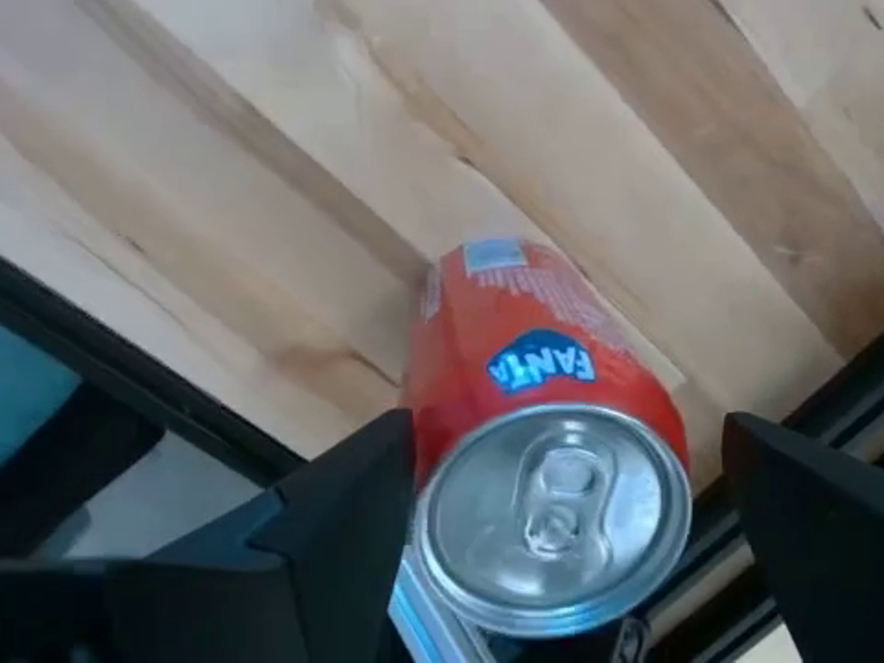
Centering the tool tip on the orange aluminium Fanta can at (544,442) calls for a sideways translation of 0.8 centimetres left.
